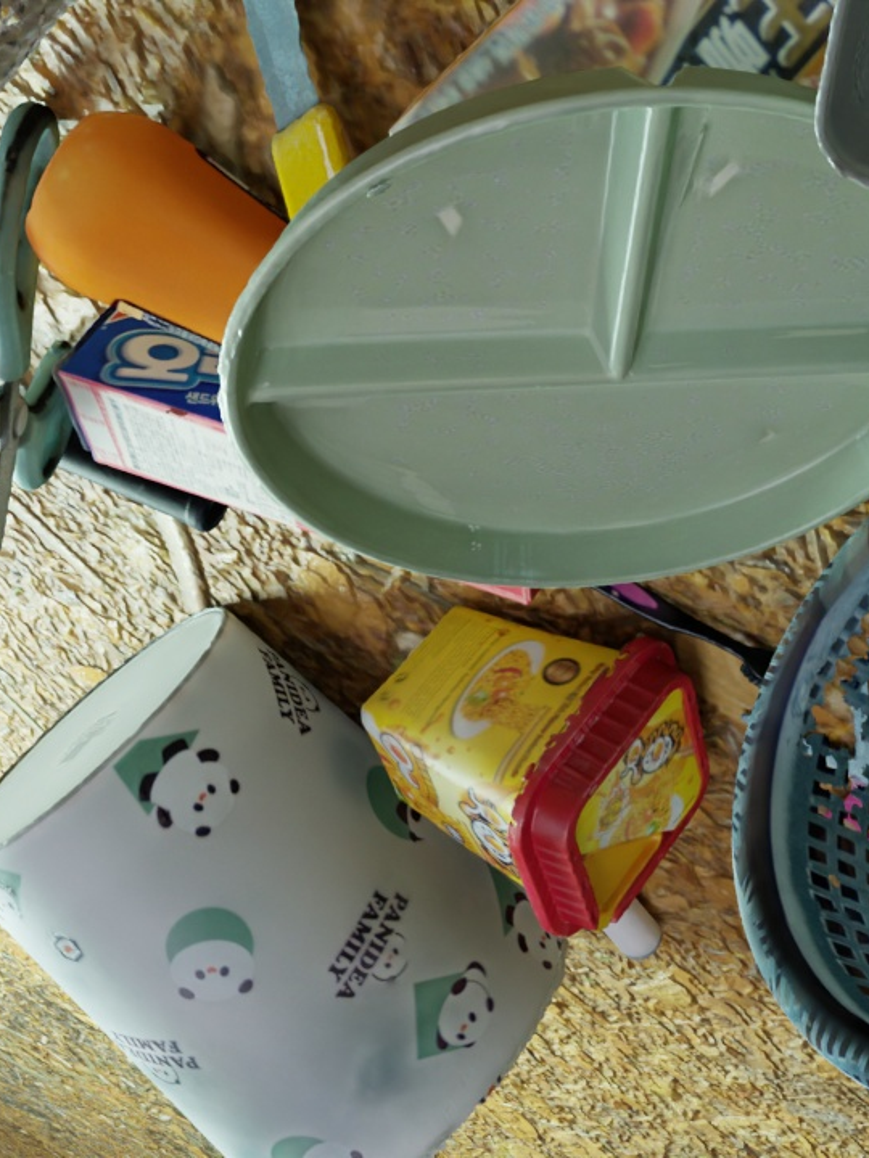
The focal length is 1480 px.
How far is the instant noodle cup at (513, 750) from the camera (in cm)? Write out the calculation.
Edge pixels: (429, 632), (670, 849)
True size ~ 14.6 cm
Size in pixels = sqrt((670 - 429)**2 + (849 - 632)**2) = 324 px
Depth = focal length * true size / size in pixels = 1480 * 14.6 / 324 = 66.7 cm
